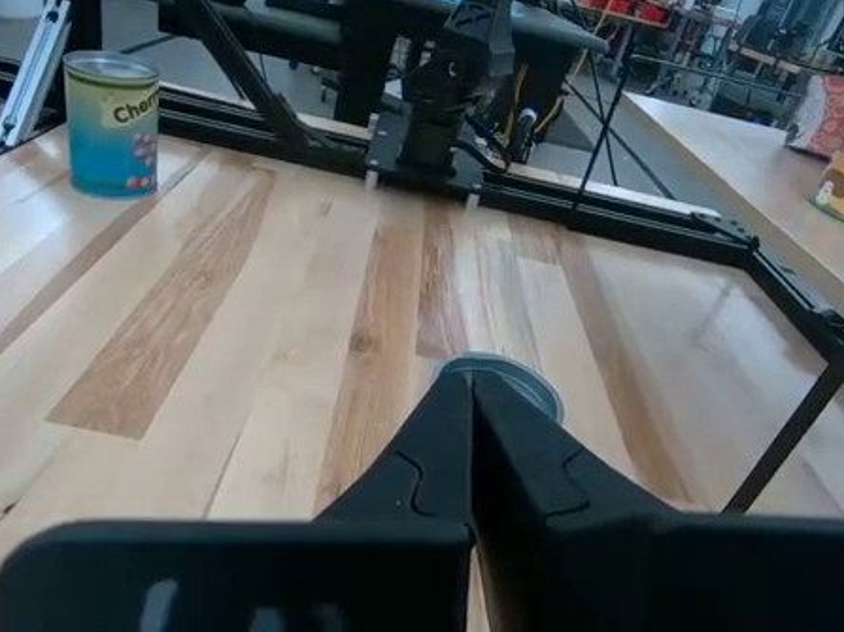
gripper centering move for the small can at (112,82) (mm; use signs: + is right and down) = [-225, -45]
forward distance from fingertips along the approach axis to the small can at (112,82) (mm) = 375
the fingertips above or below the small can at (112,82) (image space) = below
